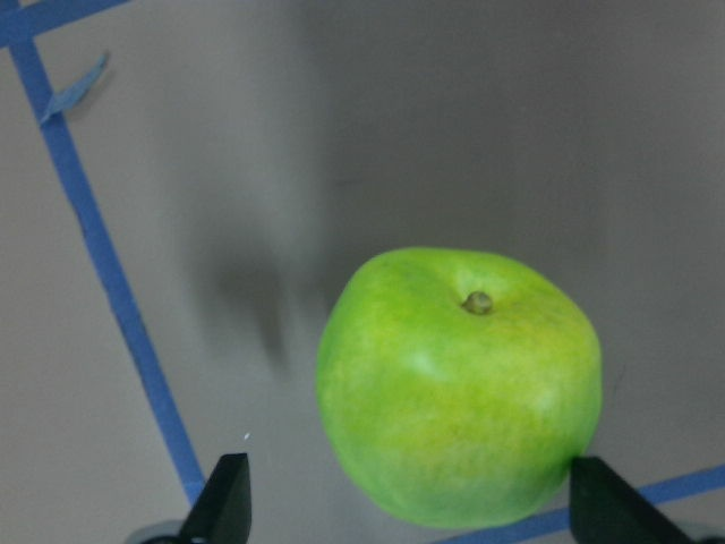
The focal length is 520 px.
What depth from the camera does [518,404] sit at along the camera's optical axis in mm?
131

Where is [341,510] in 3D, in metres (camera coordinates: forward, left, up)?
(0.200, 0.010, -0.091)

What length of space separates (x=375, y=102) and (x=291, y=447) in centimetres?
12.7

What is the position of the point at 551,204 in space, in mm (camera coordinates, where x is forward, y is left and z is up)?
(180, -63, 23)

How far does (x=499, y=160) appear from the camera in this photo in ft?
0.581

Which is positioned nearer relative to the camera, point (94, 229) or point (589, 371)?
point (589, 371)

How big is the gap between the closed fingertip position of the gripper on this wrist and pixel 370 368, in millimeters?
42

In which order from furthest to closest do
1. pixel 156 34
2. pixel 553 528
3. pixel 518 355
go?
pixel 553 528 → pixel 156 34 → pixel 518 355

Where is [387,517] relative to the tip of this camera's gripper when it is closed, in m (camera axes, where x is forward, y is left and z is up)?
(0.040, 0.004, -0.036)

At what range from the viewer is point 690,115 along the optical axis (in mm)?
176

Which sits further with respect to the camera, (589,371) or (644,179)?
(644,179)

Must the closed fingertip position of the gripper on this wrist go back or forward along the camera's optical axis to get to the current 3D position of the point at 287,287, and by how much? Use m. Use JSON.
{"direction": "forward", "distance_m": 0.024}

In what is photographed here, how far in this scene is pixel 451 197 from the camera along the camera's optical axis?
17.9 centimetres

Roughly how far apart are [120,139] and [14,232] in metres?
0.049

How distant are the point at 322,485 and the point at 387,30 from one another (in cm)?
16.3

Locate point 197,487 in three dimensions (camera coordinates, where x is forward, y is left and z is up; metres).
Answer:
(0.197, 0.064, -0.082)

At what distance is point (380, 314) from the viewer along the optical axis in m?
0.141

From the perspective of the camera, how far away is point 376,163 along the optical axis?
177 mm

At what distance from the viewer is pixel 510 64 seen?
6.76 inches

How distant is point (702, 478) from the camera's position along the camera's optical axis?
7.88 inches

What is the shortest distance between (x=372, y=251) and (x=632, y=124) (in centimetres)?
9.7

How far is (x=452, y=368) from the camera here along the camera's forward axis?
132 millimetres

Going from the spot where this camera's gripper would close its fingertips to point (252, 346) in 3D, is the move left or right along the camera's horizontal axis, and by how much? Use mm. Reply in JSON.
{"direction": "left", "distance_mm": 53}

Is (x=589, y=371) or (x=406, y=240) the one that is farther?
(x=406, y=240)

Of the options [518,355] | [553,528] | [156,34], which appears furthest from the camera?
[553,528]

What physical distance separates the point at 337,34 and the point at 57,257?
12.1 cm

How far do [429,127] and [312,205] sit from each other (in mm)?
47
